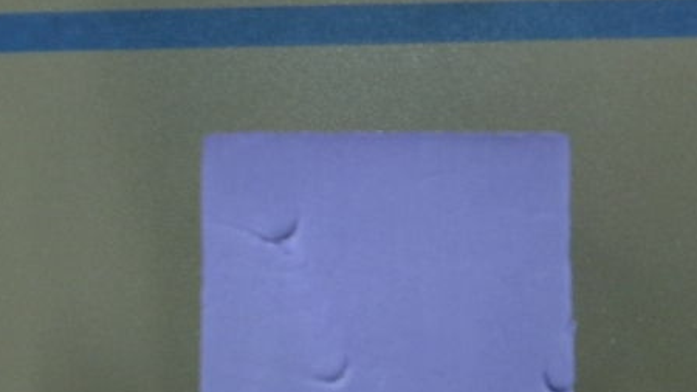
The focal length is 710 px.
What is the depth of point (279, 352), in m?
0.117
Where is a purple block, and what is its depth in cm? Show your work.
Location: (389, 318)
Endpoints: (203, 316), (570, 316)
Size in pixels = 570 - 203 = 367 px
True size ~ 6.0 cm
Distance from the camera = focal length * true size / size in pixels = 710 * 6.0 / 367 = 11.6 cm
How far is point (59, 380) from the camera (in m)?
0.179
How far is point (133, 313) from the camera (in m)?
0.179
